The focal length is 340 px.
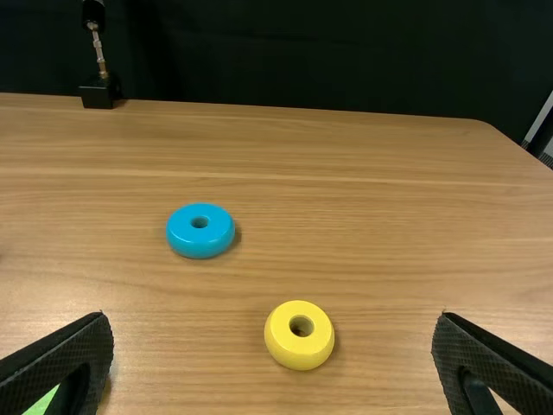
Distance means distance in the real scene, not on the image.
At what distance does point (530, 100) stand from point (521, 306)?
0.61m

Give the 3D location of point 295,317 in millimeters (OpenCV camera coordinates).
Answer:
(18, 77, 238)

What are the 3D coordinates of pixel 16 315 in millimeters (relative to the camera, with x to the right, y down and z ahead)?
(-186, 78, 243)

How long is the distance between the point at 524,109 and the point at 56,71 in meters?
0.98

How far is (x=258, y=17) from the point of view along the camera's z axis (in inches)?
24.12

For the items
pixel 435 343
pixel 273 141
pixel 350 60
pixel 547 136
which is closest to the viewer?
pixel 435 343

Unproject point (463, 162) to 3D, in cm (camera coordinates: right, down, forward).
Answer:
(28.4, -6.9, 49.2)

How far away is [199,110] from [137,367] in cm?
43.9

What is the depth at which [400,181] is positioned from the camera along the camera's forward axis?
0.43m

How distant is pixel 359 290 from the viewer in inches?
11.35

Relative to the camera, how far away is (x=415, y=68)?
0.66 meters

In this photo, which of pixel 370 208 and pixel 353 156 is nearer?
pixel 370 208

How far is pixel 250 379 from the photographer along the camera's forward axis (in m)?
0.22

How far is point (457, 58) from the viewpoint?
65.1 cm

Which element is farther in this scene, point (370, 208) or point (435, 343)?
point (370, 208)

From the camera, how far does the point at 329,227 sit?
0.35 meters

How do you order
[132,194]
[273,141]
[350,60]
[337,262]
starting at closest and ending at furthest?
1. [337,262]
2. [132,194]
3. [273,141]
4. [350,60]

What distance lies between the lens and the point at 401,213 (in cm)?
38.0

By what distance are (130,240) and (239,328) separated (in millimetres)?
138

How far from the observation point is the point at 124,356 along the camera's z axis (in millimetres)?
226

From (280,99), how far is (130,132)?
0.33m

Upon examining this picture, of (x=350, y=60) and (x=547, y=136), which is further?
(x=547, y=136)

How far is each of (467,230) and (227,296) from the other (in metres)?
0.27
